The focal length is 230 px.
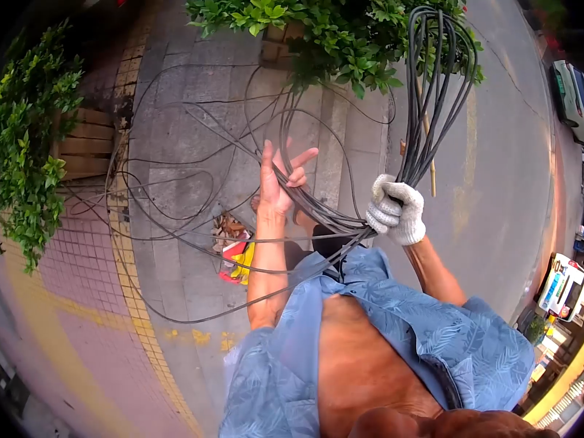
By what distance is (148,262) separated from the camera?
1423mm

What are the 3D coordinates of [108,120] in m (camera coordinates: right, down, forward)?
(-1.275, -0.679, 1.053)

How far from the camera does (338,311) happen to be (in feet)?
1.180

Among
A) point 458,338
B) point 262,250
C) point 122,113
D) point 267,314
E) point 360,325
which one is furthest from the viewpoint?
point 122,113

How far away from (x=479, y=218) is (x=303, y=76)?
2405 mm

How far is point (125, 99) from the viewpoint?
1.088m

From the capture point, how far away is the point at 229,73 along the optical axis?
1.175 metres

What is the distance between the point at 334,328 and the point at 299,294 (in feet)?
0.401

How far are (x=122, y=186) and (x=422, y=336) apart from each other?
1.733 metres

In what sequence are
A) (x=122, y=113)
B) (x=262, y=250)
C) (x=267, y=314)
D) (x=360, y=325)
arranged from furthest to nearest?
(x=122, y=113), (x=262, y=250), (x=267, y=314), (x=360, y=325)

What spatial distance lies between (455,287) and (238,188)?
4.082ft

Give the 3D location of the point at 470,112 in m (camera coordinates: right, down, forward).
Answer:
(1.835, -1.101, 1.567)

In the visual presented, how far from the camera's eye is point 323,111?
53.16 inches

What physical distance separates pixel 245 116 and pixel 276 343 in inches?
48.32

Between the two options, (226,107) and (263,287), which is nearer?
(263,287)

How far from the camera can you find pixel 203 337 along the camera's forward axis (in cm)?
163.7

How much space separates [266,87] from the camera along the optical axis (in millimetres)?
1264

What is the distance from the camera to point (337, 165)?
1489 millimetres

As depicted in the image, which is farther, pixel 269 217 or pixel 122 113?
pixel 122 113

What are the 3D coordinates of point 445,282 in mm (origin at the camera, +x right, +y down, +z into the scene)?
(307, 127, 360)

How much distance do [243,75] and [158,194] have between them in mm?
947

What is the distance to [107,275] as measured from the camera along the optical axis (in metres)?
1.378

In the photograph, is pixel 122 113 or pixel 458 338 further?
pixel 122 113
